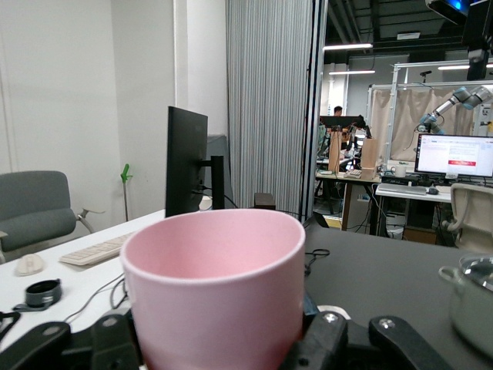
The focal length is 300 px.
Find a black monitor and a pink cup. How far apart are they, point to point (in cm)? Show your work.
Black monitor: pixel (445, 154), depth ≈ 238.6 cm
Pink cup: pixel (243, 301), depth ≈ 8.6 cm
Difference in the image plane ≈ 161.5 cm
Depth difference = 238.6 − 8.6 = 230.0 cm
Straight-line distance = √(difference in the image plane² + depth difference²) = √(161.5² + 230.0²) = 281.0 cm
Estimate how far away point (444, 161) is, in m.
2.394
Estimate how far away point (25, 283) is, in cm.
78.7
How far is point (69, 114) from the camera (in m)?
2.113
